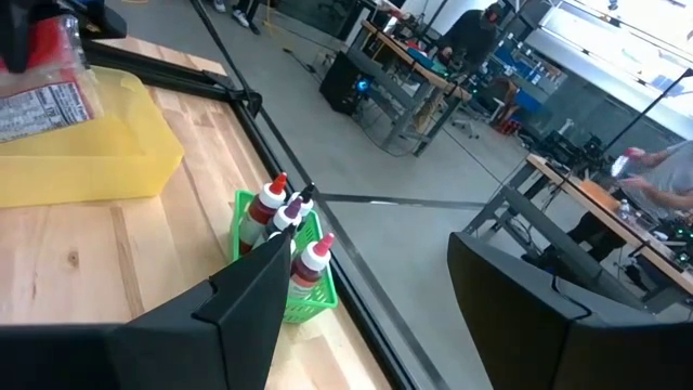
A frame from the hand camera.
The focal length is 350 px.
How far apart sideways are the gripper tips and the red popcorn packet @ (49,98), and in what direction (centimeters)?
Left 27.9 cm

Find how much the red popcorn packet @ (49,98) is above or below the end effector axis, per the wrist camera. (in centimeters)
Up 2.4 cm

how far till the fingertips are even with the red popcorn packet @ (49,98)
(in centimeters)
Roughly 22.8 cm

